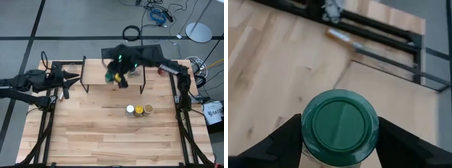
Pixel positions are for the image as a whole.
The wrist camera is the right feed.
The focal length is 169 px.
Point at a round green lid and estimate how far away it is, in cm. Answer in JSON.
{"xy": [340, 128], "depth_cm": 9.3}
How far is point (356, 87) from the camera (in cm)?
32.3
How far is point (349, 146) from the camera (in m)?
0.09
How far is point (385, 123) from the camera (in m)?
0.09
